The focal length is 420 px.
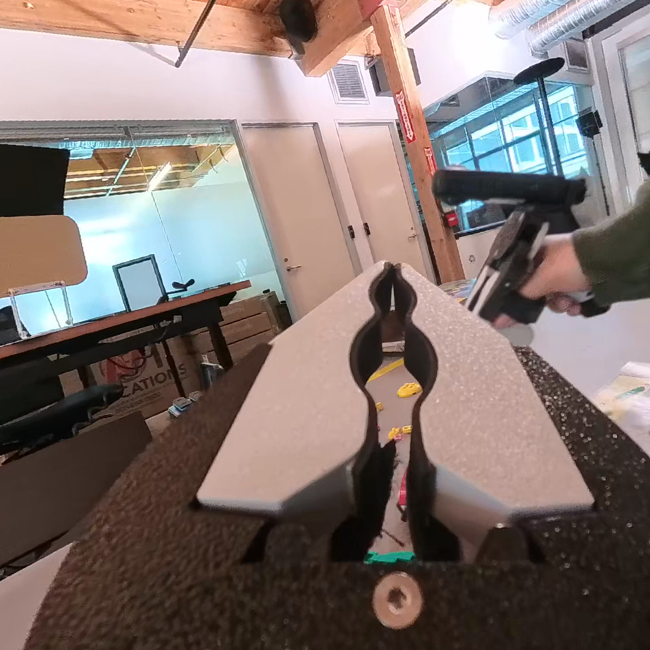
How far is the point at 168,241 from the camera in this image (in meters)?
3.957

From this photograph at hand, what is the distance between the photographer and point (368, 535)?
27.0 centimetres

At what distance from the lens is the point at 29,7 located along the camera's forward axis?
3352 mm

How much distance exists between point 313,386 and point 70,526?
20.69 inches

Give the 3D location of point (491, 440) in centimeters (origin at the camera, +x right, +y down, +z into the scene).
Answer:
(3.0, 2.0, 7.1)

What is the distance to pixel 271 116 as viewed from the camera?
4.420m

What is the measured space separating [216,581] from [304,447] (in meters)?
0.024

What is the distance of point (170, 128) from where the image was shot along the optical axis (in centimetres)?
395.6

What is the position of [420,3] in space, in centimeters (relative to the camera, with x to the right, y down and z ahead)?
(112.4, -373.0, 459.9)

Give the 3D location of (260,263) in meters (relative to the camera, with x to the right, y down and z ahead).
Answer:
(-0.615, -0.640, 4.420)

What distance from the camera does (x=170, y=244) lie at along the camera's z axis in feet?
13.008

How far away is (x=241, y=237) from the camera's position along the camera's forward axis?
4.328 meters

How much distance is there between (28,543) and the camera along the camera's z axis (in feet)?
1.591

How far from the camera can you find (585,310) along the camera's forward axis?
347 mm
